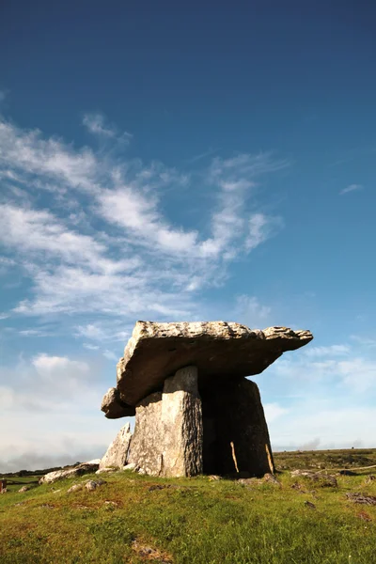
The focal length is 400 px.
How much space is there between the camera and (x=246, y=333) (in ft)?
63.7

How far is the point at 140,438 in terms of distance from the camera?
22906 millimetres

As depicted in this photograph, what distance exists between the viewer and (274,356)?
22141 mm

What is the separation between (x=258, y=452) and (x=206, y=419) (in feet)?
12.7

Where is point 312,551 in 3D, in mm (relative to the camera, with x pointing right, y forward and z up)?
(2628, 8531, -5683)

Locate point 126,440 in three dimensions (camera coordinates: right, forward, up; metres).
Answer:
(-3.83, 25.12, -9.84)

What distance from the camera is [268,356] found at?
72.1 feet

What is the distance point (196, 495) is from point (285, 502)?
2.79m

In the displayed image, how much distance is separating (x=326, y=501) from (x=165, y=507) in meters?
5.32

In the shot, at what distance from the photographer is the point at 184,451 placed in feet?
60.1

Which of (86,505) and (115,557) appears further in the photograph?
(86,505)

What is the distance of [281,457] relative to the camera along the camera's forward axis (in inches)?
2311

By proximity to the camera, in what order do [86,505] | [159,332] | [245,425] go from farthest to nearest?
1. [245,425]
2. [159,332]
3. [86,505]

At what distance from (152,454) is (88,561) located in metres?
12.7

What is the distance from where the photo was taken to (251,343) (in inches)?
797

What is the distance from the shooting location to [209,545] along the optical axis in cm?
904

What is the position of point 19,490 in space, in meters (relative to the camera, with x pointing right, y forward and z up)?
(-8.66, 20.75, -10.69)

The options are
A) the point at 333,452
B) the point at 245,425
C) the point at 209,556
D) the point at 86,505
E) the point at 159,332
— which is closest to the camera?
the point at 209,556

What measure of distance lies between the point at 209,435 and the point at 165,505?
1306cm

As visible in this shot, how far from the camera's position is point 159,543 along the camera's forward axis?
9.45 m

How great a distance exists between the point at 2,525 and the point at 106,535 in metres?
3.72

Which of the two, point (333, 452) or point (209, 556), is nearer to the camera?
point (209, 556)

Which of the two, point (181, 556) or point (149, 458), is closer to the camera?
point (181, 556)
